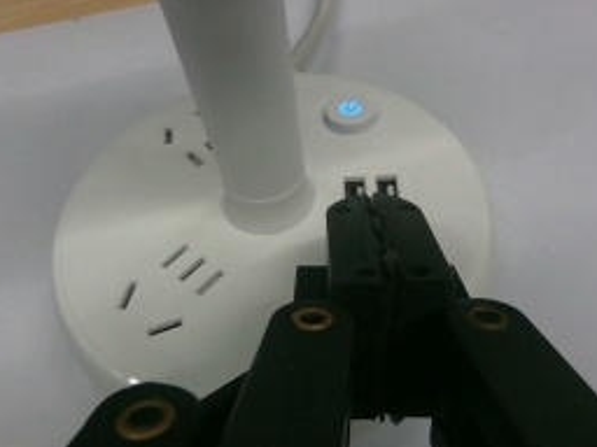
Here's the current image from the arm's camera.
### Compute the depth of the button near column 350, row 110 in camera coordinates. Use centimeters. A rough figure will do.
15 centimeters.

